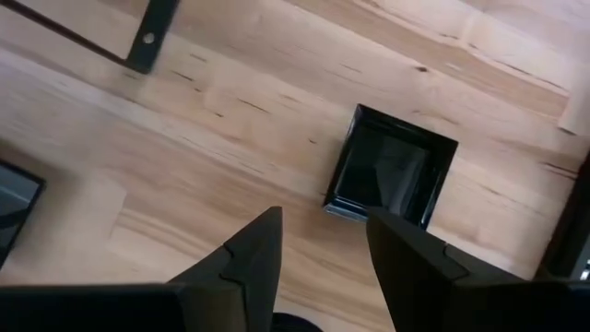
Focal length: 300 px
From where this photo was taken, how far away is pixel (441, 88)?
[1] 5.2 cm [2] 9.6 cm [3] 17.6 cm
Answer:
[3] 17.6 cm
From where this photo was taken, how far away is pixel (239, 81)?
[1] 28.9 cm [2] 49.3 cm [3] 16.9 cm [4] 9.9 cm
Answer:
[3] 16.9 cm
From where this photo was taken, how far away is pixel (114, 80)?
[1] 16.7 cm [2] 11.6 cm
Answer:
[1] 16.7 cm
From where this photo was taken, how far away is pixel (326, 310)?
[1] 6.6 cm [2] 18.0 cm [3] 10.9 cm [4] 29.7 cm
Answer:
[2] 18.0 cm
From where this photo was taken, how far away is pixel (527, 243)?
[1] 18.5 cm [2] 29.1 cm
Answer:
[1] 18.5 cm
